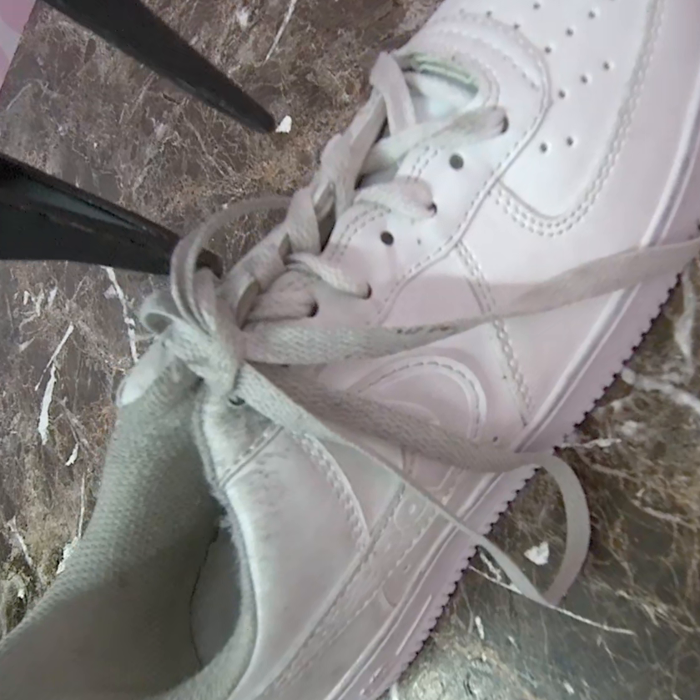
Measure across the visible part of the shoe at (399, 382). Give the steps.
Physical size ≈ 11.5 cm
Edge pixels: (171, 274), (559, 459)
Apparent size = √((559 − 171)² + (459 − 274)²) = 430 px
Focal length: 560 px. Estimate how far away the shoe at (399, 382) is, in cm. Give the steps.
Distance from the camera = focal length × physical size ÷ apparent size = 560 × 11.5 ÷ 430 = 15.0 cm
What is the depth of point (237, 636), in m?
0.14
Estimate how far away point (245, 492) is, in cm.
13.0
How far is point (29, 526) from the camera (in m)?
0.37
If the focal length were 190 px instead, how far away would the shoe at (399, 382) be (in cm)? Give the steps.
Distance from the camera = focal length × physical size ÷ apparent size = 190 × 11.5 ÷ 430 = 5.1 cm
